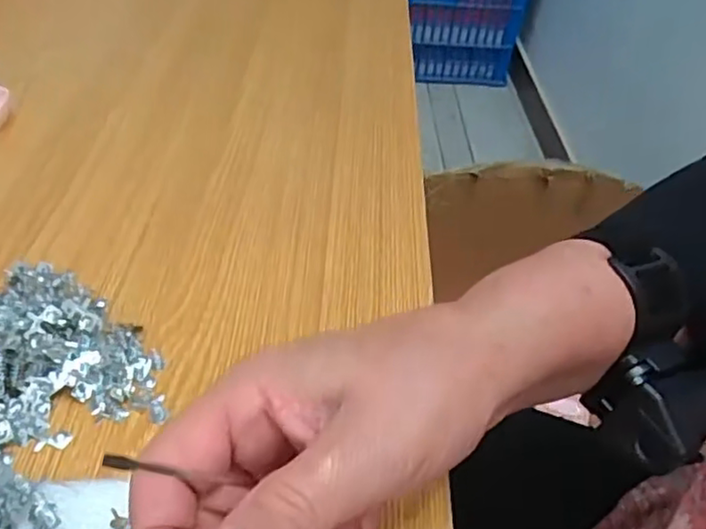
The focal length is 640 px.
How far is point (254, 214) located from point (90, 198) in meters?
0.113

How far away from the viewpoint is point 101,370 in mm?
313

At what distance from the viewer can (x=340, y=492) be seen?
0.565 feet

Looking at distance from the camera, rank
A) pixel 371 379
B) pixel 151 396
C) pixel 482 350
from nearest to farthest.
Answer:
pixel 371 379
pixel 482 350
pixel 151 396

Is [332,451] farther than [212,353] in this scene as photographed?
No

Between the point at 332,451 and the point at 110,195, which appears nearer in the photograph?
the point at 332,451

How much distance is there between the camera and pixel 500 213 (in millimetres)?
1122

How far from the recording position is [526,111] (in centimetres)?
234.2

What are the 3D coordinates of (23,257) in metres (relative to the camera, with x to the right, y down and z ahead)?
(-0.203, -0.004, 0.382)

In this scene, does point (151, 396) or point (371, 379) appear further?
point (151, 396)

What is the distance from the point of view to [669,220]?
31.8 cm

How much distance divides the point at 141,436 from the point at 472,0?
196.3 cm

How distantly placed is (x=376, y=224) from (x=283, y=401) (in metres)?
0.257

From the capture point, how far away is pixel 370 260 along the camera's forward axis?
41.0 cm

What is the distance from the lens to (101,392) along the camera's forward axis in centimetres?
30.6

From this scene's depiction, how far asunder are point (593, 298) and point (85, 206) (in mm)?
326

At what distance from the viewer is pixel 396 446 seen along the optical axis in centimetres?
18.2

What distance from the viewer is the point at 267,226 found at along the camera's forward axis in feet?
1.390

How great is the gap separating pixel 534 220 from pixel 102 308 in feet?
2.984

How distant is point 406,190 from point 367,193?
0.028 m

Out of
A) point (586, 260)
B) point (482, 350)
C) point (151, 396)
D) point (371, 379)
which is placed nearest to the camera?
point (371, 379)

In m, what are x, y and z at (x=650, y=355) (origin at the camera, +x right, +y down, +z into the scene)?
(0.124, 0.039, 0.277)

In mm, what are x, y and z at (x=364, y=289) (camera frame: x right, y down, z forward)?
(6, 16, 385)
